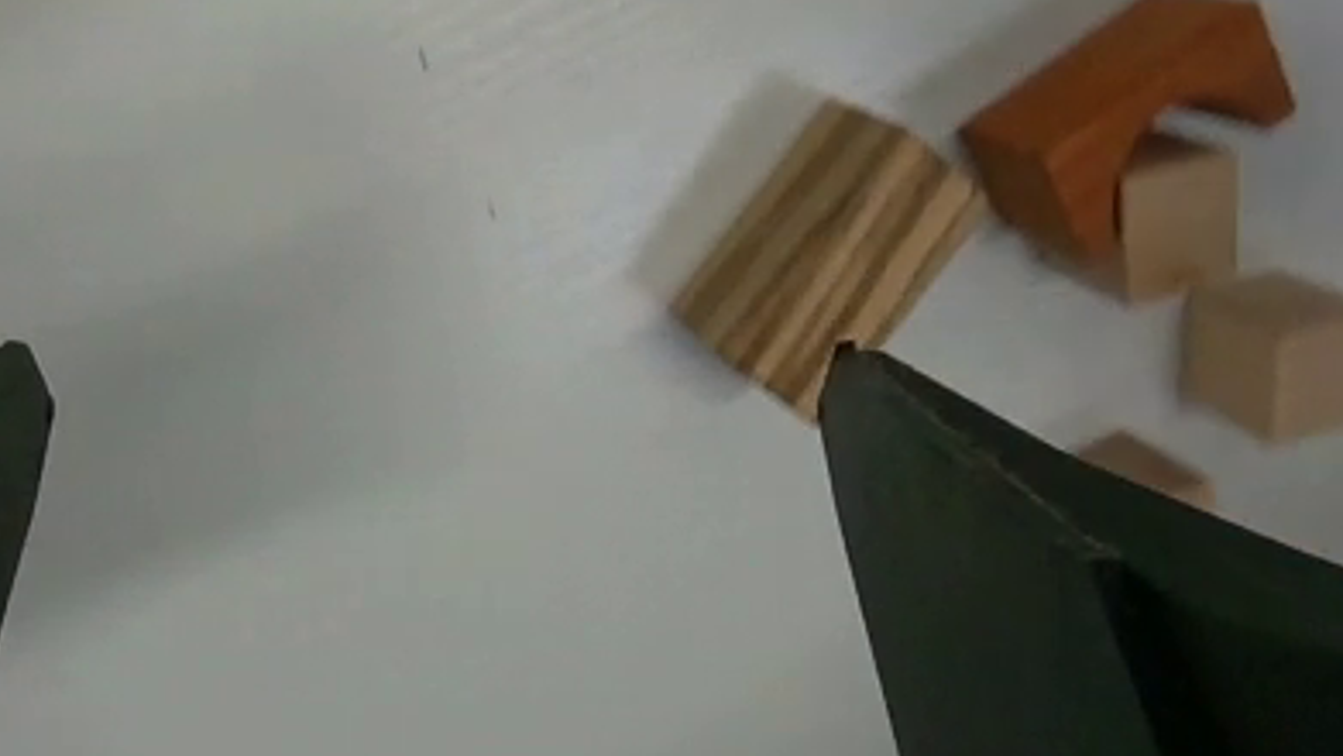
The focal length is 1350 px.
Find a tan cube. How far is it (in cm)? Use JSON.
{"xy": [1279, 348], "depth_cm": 30.9}
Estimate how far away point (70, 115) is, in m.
0.255
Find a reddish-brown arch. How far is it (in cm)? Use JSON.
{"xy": [1049, 142], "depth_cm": 28.0}
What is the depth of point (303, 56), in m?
0.264
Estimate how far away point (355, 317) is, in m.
0.281
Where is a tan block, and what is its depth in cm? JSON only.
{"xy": [860, 218], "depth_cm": 27.2}
